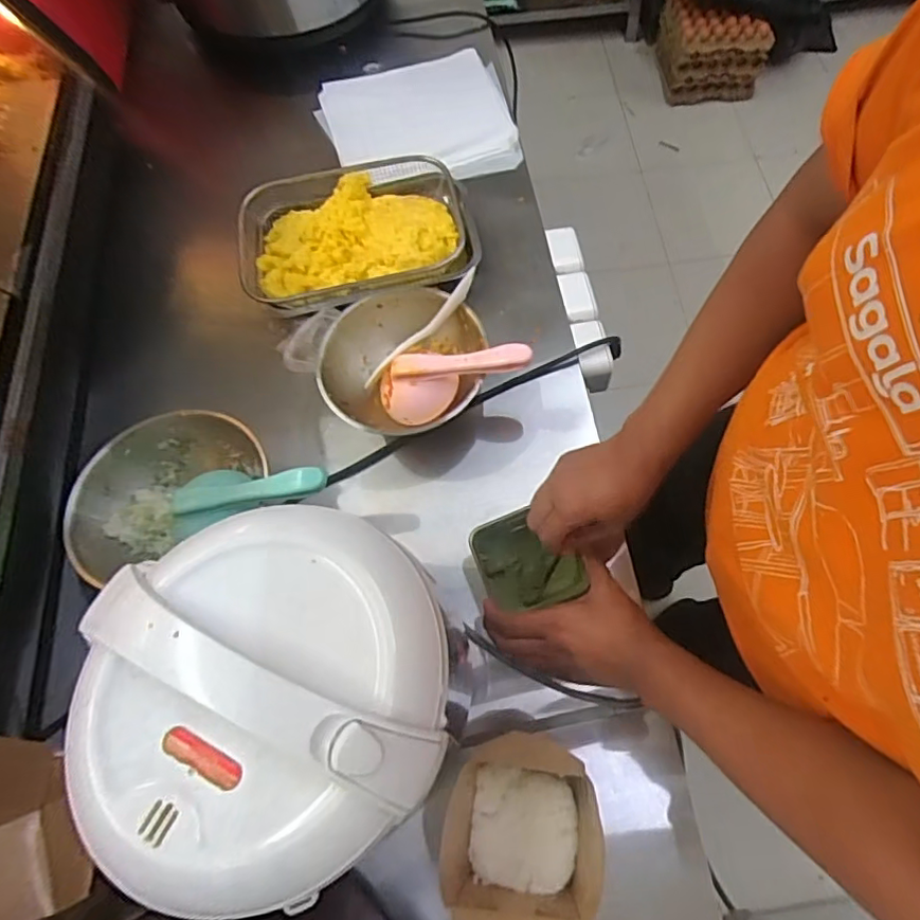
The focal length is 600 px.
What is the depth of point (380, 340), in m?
0.69
